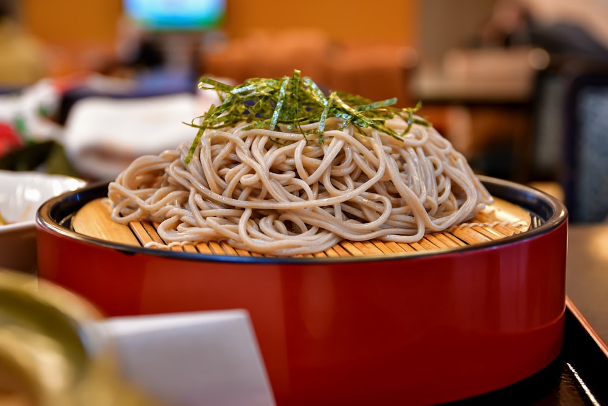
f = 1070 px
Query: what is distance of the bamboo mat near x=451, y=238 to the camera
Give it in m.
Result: 0.404 meters
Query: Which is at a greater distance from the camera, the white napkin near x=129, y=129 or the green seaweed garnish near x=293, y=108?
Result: the white napkin
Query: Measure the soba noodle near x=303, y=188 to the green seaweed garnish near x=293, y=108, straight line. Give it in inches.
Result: 1.6 inches
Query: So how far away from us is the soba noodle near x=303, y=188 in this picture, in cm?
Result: 41.3 centimeters
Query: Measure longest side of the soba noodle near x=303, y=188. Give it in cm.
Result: 14.7 centimeters
